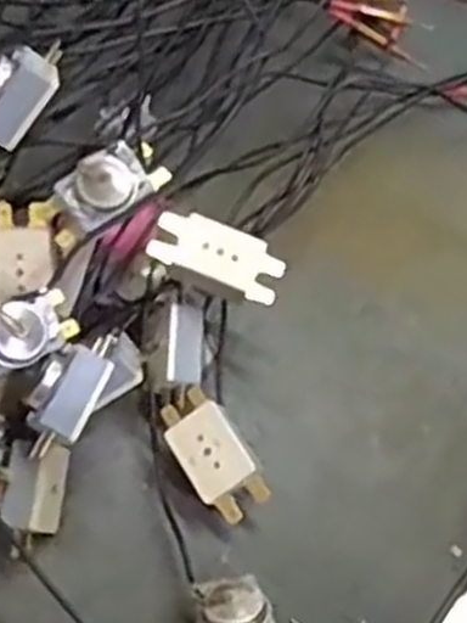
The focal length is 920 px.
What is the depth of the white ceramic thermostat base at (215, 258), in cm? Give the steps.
Edge pixels: (157, 223), (281, 277)
True size ≈ 6.3 cm
Size in pixels = √((281 - 157)² + (277 - 223)²) = 135 px
Distance = focal length × true size / size in pixels = 920 × 6.3 / 135 = 42.9 cm
